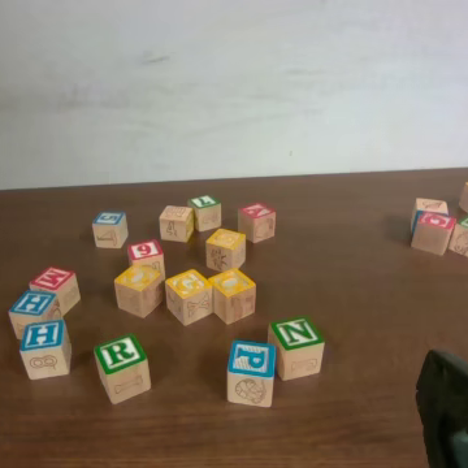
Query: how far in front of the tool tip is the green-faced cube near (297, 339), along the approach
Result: 0.163 metres or so.
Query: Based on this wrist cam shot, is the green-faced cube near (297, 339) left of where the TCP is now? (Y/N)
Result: N
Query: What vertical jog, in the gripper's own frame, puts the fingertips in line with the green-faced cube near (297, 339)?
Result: The gripper should go 0.125 metres down.
